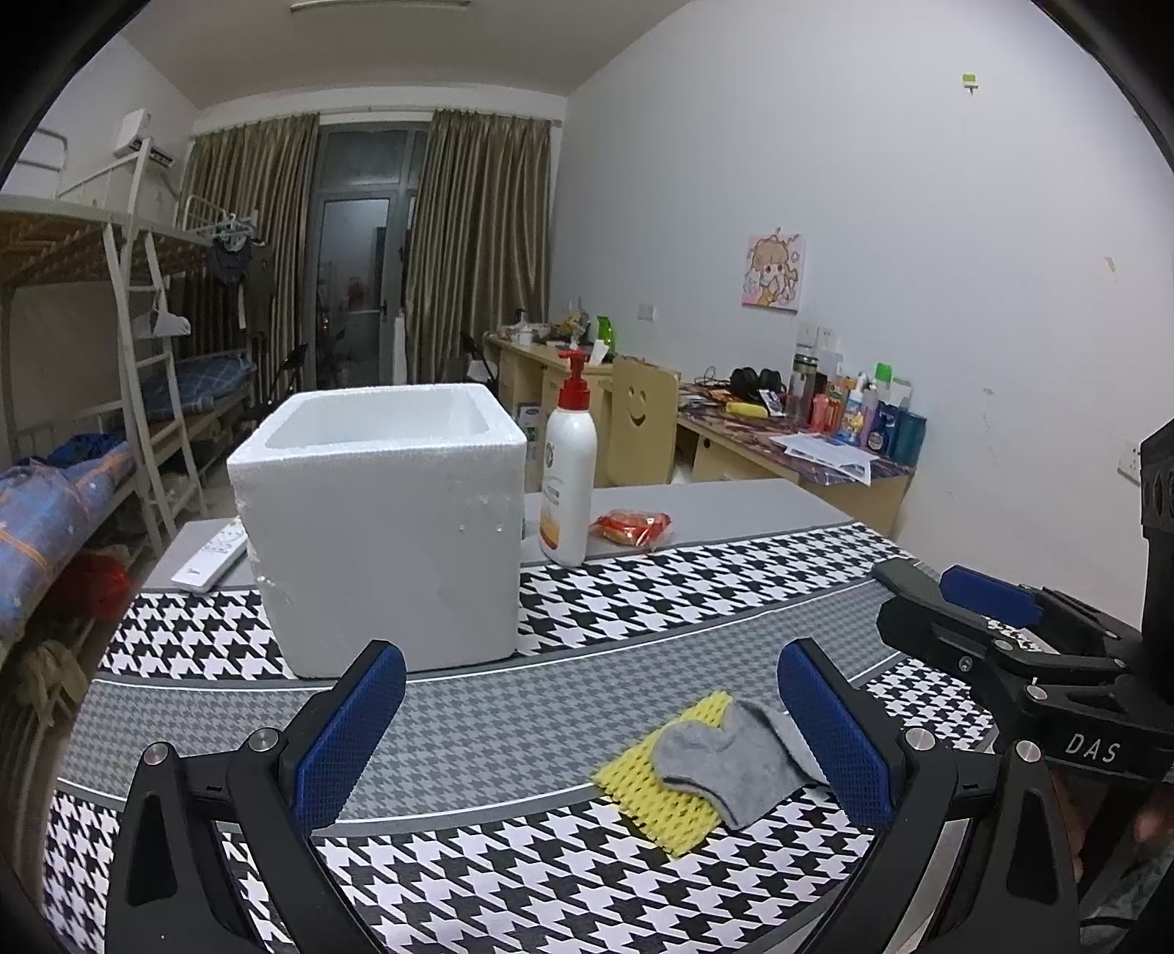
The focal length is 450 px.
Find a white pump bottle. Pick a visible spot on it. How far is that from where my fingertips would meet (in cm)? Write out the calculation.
Where the fingertips would meet: pixel (589, 628), depth ≈ 13.1 cm
White pump bottle: pixel (569, 478), depth ≈ 39.3 cm
Forward = object depth − fingertip depth = 39.3 − 13.1 = 26.2 cm
Right of the fingertips ≈ -1.8 cm
Down from the fingertips ≈ -6.3 cm
Straight-line distance = √(forward² + right² + down²) = √(26.2² + (-1.8)² + (-6.3)²) = 27.0 cm
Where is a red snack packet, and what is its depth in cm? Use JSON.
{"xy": [633, 529], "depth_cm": 47.2}
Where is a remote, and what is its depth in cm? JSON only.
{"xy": [213, 555], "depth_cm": 32.5}
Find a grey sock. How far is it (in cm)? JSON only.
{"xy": [742, 764], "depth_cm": 22.0}
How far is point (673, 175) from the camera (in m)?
1.844
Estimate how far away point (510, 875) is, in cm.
16.4
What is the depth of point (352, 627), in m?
0.248
